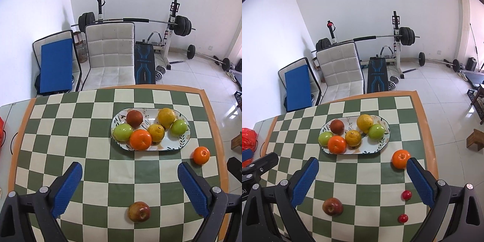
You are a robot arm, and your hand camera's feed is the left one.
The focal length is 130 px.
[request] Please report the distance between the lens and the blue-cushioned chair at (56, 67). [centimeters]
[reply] 88.2
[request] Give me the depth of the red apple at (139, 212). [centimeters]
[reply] 26.7
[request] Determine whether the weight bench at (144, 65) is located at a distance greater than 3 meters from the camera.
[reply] nope
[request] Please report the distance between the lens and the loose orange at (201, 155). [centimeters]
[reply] 34.4
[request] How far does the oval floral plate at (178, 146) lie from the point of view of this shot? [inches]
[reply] 15.3
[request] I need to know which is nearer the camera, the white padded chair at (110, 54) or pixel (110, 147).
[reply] pixel (110, 147)
